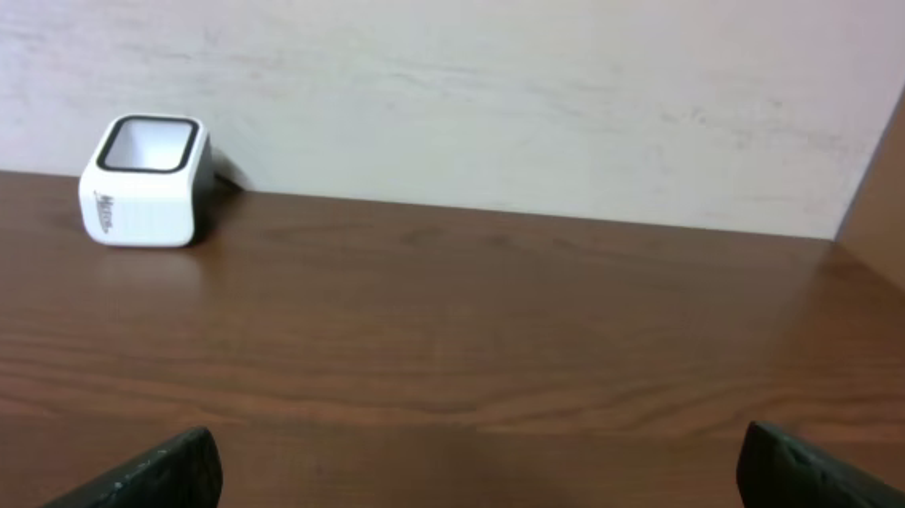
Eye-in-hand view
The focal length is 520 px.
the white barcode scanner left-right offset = Left by 271 mm.
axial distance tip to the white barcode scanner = 352 mm.
